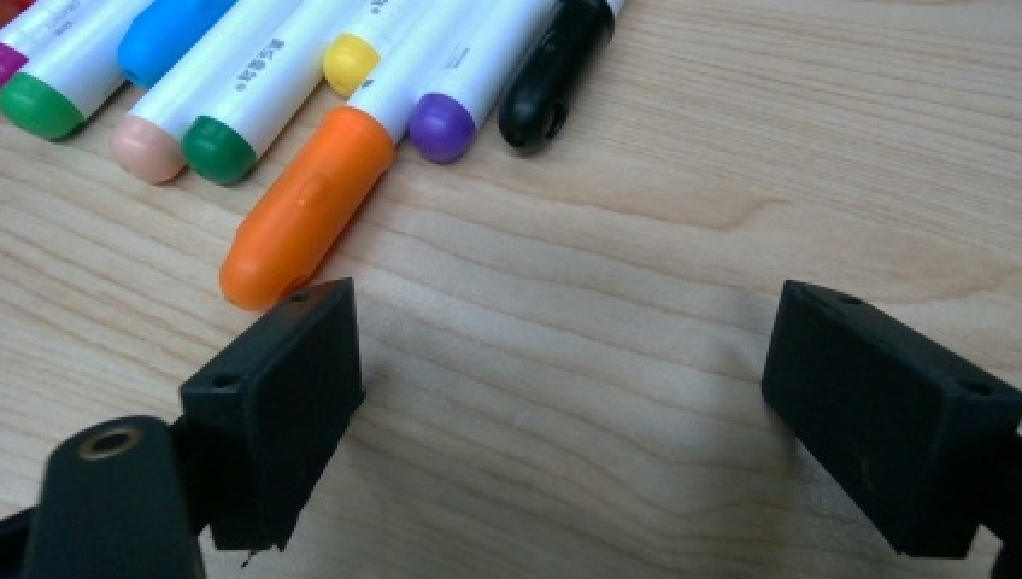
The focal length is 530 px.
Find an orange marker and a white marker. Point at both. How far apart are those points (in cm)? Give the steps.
Orange marker: at (292, 225), depth ≈ 10.4 cm
White marker: at (463, 88), depth ≈ 12.2 cm
Offset in the image plane ≈ 4.7 cm
Depth offset = 12.2 - 10.4 = 1.8 cm
Distance = √(offset in the image plane² + depth offset²) = √(4.7² + 1.8²) = 5.0 cm
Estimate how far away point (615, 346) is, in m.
0.107
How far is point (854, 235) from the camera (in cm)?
11.9
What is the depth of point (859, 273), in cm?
11.4
